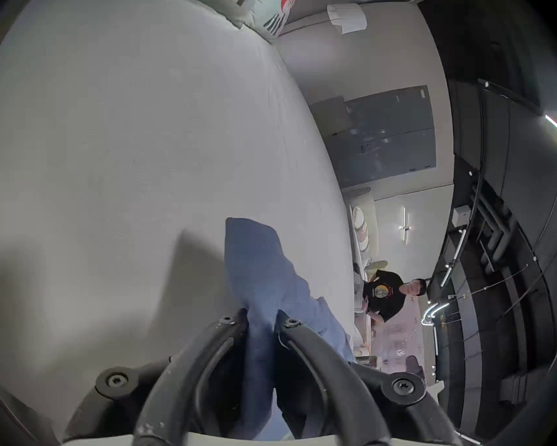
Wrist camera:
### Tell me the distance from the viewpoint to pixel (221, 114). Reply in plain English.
Pixel (221, 114) appears at a camera distance of 0.19 m.

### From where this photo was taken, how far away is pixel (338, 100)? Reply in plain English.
Pixel (338, 100) is at a depth of 1.62 m.

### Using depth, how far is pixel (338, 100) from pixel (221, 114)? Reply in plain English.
The direct distance between pixel (338, 100) and pixel (221, 114) works out to 1.96 m.

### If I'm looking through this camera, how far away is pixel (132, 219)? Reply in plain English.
The camera sees pixel (132, 219) at a depth of 0.09 m.

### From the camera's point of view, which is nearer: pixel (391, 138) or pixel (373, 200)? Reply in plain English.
In this photo, of pixel (391, 138) and pixel (373, 200), the one closer to the camera is pixel (391, 138).

